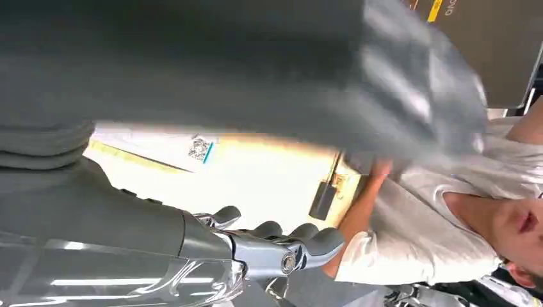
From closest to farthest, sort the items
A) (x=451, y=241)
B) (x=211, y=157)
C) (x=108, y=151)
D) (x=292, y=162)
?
(x=108, y=151) → (x=211, y=157) → (x=292, y=162) → (x=451, y=241)

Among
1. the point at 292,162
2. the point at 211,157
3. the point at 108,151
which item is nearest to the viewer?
the point at 108,151

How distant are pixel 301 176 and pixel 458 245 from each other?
14.36 inches

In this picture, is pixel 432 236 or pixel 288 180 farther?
pixel 432 236

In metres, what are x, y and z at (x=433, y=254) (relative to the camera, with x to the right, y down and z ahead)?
(0.326, 0.200, 0.555)

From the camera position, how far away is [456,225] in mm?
576

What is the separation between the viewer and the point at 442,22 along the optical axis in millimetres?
408

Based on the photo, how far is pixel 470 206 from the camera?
55.5cm

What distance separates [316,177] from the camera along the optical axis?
0.501m

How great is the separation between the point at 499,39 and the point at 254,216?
0.389 meters

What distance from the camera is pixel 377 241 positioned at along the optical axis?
0.596 m

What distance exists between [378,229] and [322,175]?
0.246 meters

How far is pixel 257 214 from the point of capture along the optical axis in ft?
1.294

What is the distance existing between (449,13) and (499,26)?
0.248 feet

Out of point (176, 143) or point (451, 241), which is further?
point (451, 241)

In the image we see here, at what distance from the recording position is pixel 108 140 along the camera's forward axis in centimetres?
22.7

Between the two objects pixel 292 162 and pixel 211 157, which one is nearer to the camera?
pixel 211 157

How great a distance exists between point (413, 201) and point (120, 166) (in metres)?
0.622

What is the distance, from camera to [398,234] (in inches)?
23.93

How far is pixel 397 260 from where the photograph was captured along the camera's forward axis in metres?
0.558

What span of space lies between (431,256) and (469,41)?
0.406 meters

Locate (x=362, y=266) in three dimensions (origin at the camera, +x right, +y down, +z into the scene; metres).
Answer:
(0.187, 0.228, 0.567)

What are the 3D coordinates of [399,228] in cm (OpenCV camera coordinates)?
(28.7, 16.3, 61.8)
